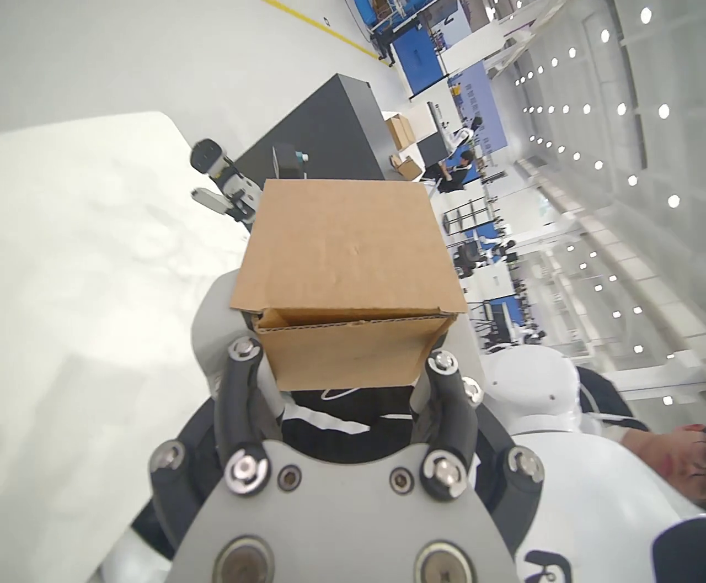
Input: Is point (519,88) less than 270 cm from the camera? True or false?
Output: False.
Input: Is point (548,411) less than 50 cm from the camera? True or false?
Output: True.
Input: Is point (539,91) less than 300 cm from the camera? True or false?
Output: False.
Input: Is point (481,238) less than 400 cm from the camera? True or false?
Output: False.
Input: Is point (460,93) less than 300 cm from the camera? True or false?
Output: False.
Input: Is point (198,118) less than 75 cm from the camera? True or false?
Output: False.
